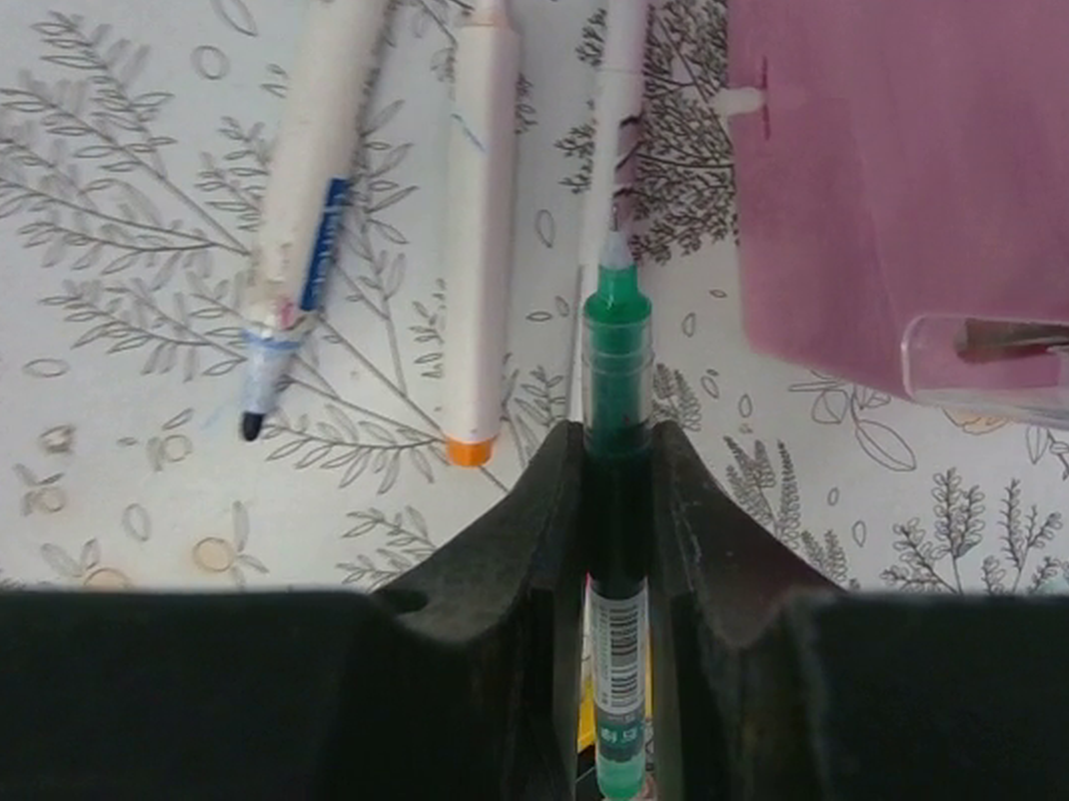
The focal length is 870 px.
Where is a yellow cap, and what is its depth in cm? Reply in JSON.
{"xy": [468, 452], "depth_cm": 18.8}
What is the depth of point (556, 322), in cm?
19.6
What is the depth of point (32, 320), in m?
0.18
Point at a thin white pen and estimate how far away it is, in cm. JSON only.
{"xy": [616, 120], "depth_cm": 17.8}
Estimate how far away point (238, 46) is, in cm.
17.3
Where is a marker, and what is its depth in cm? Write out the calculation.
Pixel: (486, 40)
Endpoints: (448, 193), (512, 195)
Apparent span = √((512 − 448)² + (195 − 193)²) = 64 px
Real span ≈ 1.3 cm
Depth = focal length × real span / apparent span = 870 × 1.3 / 64 = 17.7 cm
